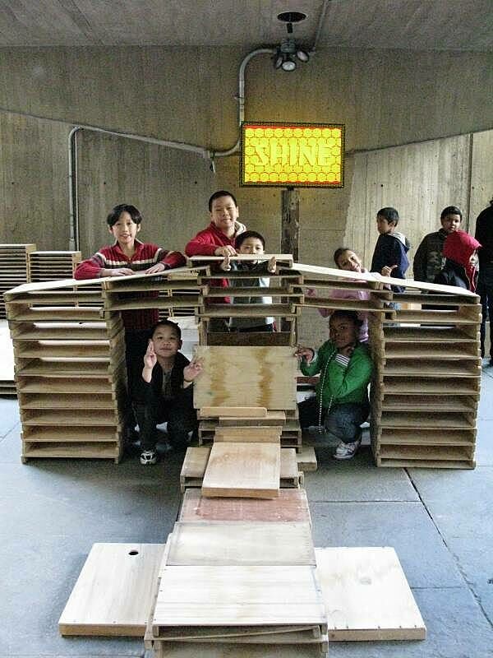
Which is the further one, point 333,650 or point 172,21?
point 172,21

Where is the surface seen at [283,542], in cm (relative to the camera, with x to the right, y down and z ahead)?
(20, 115, 349)

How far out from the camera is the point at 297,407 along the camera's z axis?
5.66 meters

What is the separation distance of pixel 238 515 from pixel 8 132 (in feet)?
36.4

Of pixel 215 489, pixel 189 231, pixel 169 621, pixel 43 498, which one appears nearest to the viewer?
pixel 169 621

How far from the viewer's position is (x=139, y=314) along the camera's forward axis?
224 inches

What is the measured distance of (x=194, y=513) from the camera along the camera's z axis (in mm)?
3861

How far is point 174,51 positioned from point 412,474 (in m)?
6.36

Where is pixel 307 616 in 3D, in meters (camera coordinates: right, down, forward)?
(0.27, 1.29, 2.90)

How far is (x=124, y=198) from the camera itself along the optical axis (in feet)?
40.6

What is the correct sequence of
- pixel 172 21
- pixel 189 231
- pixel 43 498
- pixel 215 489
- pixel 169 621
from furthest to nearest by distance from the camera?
1. pixel 189 231
2. pixel 172 21
3. pixel 43 498
4. pixel 215 489
5. pixel 169 621

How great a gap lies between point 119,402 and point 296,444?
153 cm

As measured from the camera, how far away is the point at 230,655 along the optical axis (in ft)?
9.52

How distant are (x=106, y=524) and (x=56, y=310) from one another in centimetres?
191

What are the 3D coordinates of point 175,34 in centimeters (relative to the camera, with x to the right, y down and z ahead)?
(-89, -369, 812)

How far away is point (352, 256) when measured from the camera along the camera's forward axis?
616cm

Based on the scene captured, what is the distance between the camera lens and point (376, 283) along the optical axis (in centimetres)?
529

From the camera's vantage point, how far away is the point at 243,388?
5.23 metres

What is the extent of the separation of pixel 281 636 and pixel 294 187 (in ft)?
21.8

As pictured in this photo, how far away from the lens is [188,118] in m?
8.83

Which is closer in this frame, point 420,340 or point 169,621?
point 169,621

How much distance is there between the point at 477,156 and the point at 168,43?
638 centimetres

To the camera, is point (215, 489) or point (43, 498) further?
point (43, 498)
